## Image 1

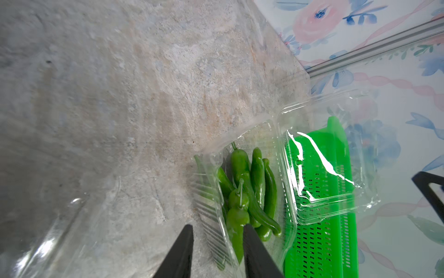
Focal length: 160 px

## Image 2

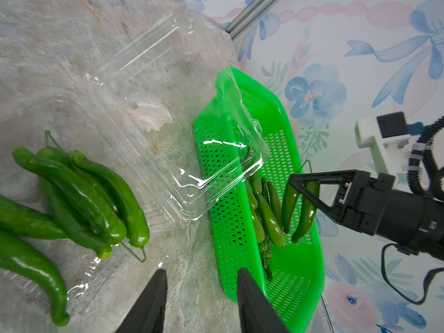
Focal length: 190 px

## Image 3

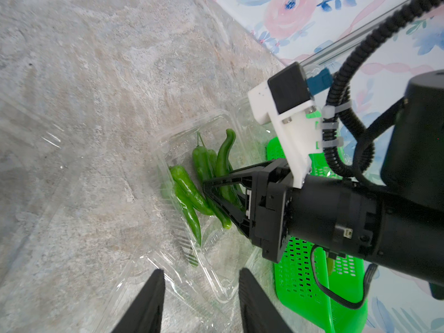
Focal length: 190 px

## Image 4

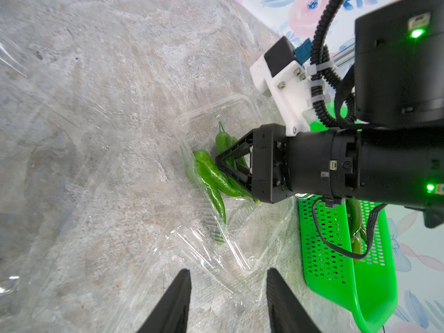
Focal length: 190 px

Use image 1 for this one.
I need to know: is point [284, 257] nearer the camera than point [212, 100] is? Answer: No.
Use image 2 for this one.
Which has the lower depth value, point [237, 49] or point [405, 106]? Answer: Point [405, 106].
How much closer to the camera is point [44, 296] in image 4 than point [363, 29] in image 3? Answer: 438 millimeters.
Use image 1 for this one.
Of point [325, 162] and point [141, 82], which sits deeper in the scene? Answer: Point [325, 162].
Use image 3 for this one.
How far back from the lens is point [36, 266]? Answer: Approx. 124 millimeters.
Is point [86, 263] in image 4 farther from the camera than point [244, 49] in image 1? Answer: No.
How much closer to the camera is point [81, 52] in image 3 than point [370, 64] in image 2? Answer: 292 millimeters.
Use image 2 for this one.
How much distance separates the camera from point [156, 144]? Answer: Approx. 265 millimeters.
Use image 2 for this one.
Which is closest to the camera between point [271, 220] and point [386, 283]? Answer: Point [271, 220].
